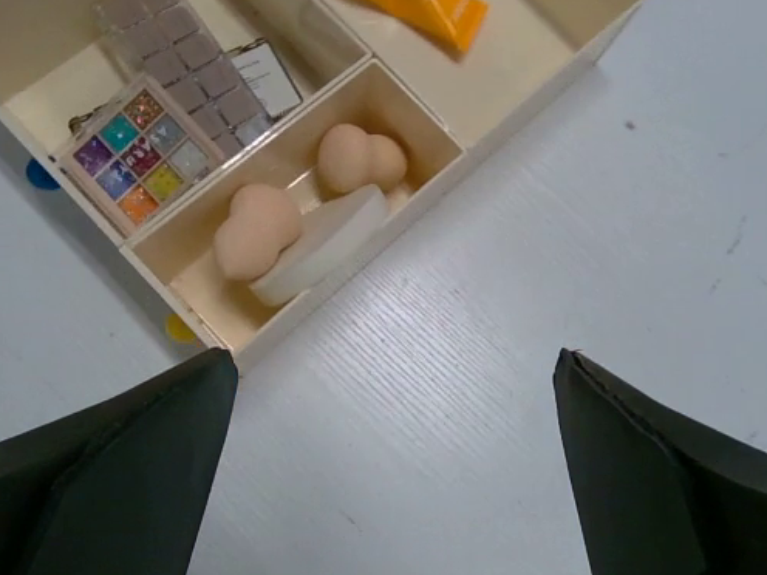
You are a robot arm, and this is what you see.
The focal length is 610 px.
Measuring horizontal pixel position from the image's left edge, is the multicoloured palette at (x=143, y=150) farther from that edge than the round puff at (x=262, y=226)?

no

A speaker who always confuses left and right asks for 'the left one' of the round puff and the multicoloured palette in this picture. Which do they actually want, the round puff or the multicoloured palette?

the round puff

